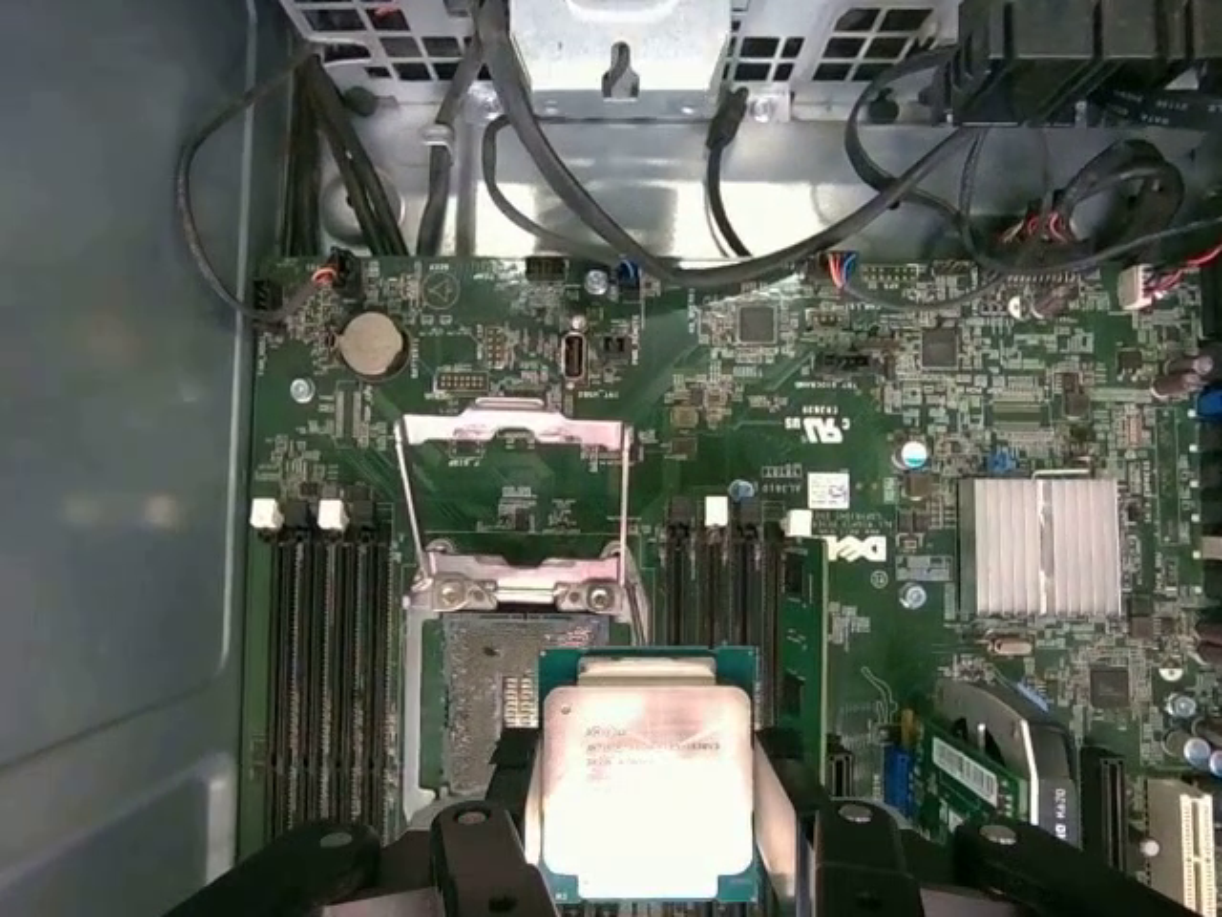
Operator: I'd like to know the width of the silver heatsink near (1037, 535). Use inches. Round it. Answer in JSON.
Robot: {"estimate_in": 2}
